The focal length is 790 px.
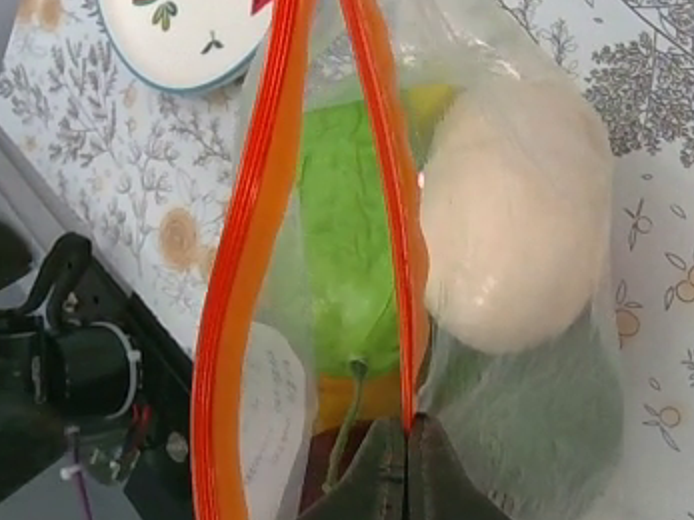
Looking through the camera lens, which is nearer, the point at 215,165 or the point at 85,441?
the point at 215,165

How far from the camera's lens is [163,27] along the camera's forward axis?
20.02 inches

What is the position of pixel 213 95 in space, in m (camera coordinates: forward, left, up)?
(0.492, 0.079, 0.098)

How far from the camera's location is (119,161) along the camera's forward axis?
556mm

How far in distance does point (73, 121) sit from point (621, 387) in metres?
0.440

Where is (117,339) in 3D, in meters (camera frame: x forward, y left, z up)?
(0.525, 0.149, -0.052)

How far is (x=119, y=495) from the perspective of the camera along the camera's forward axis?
56.3 cm

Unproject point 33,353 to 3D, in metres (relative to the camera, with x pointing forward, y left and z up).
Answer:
(0.457, 0.177, -0.053)

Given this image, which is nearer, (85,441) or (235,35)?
(235,35)

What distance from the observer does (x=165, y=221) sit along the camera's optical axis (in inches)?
20.62

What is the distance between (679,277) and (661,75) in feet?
0.268

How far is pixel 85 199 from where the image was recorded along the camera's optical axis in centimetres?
58.3

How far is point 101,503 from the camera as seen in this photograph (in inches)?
22.74

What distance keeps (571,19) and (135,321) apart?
1.125 ft

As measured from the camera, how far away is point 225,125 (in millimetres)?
486

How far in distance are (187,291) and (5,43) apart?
330 mm

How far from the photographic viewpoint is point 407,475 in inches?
4.30

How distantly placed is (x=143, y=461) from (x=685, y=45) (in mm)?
423

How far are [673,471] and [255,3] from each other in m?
0.329

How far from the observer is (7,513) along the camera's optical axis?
2.185 ft
